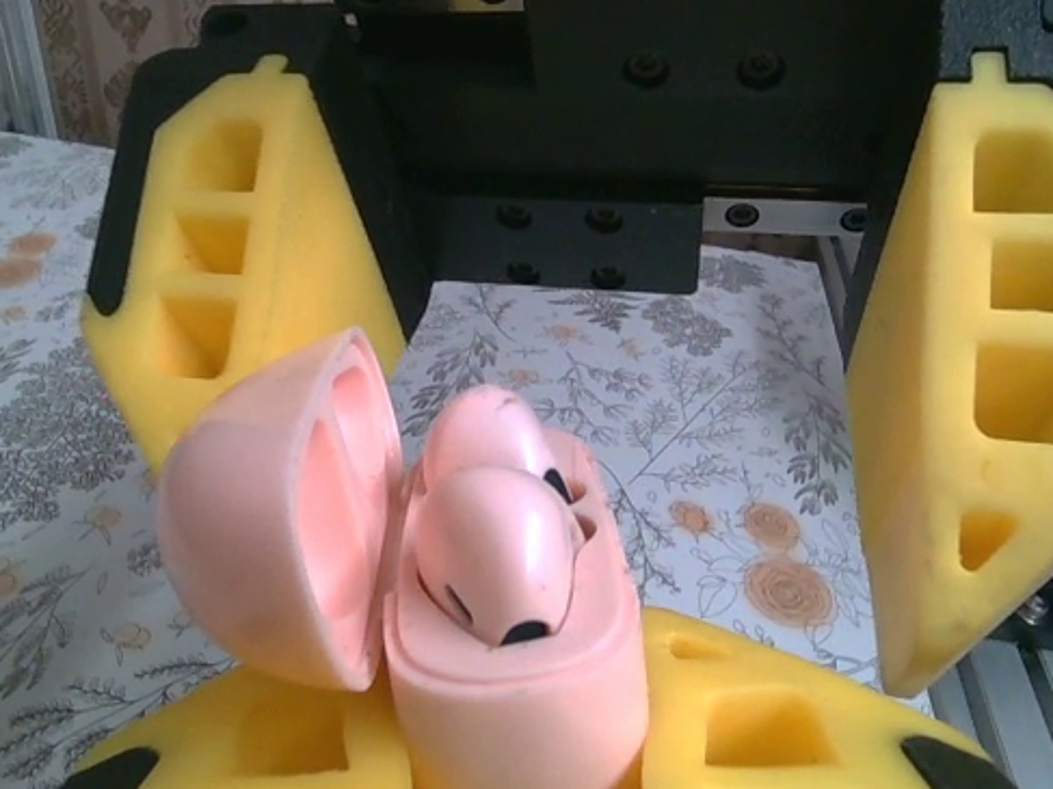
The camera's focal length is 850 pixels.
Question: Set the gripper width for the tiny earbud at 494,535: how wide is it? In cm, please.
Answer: about 1.2 cm

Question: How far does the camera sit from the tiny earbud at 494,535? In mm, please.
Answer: about 62 mm

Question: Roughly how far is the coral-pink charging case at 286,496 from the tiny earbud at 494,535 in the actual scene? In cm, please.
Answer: about 1.5 cm

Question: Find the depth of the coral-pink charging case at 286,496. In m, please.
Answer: about 0.057 m

